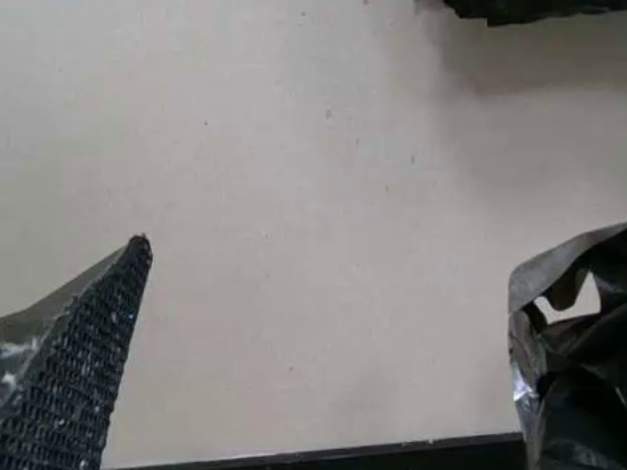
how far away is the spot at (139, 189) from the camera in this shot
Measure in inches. 23.9 in
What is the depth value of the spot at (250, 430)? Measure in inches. 27.1 in
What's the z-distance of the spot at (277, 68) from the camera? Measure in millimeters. 573 mm
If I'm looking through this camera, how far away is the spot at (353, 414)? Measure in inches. 26.9 in
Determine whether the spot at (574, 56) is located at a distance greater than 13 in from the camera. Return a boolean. true
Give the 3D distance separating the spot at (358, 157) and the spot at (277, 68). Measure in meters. 0.096 m
